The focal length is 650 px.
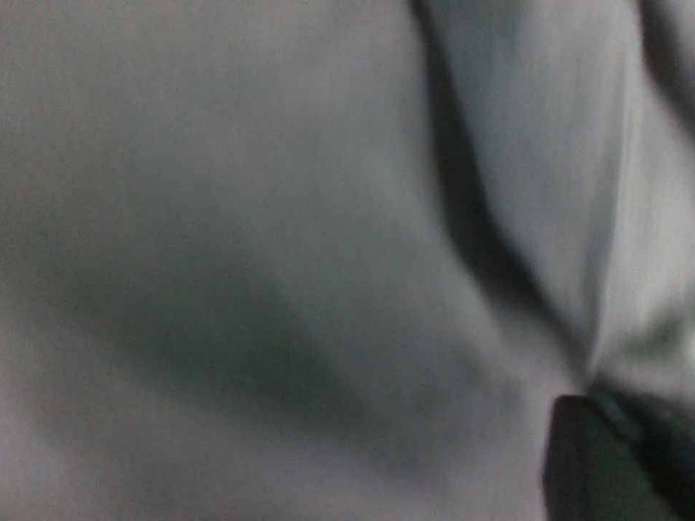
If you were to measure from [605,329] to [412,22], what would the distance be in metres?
0.077

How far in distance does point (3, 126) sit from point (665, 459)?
0.435ft

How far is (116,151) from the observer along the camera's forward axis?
0.431 ft

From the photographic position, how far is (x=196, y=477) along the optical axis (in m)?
0.134

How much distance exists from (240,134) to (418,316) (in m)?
0.052

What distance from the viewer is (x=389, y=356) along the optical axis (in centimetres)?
13.8

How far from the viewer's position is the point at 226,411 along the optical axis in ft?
0.443

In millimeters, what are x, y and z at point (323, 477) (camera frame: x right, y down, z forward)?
(-5, 46, 139)

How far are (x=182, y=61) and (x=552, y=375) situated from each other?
0.102 metres

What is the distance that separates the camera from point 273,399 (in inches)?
5.38

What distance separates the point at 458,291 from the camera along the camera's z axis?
139 mm

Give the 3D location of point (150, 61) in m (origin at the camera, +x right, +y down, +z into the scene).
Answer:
(-0.039, -0.040, 0.132)

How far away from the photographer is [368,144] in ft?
0.453

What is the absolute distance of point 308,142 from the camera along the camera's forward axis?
0.137 metres

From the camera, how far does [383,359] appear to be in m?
0.138

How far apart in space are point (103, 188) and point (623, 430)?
10.5 cm

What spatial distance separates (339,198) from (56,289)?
0.193 feet

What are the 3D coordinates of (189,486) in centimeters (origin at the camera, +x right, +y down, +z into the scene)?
(-3.2, 4.6, 13.3)
